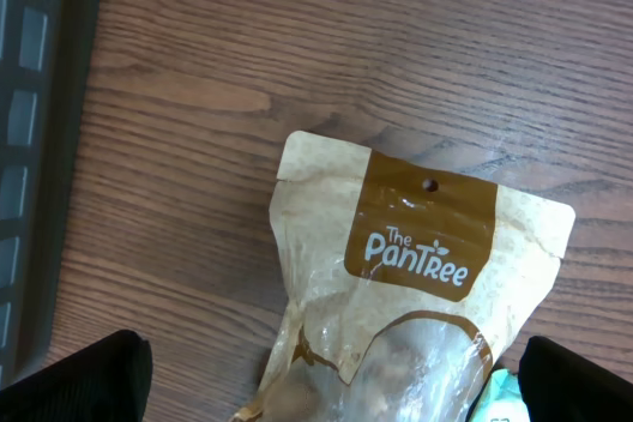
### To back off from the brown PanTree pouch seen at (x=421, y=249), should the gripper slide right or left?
Left.

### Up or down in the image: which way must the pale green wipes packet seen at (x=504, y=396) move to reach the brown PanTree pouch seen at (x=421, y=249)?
Up.

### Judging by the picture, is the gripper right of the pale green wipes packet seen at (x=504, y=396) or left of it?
Left.

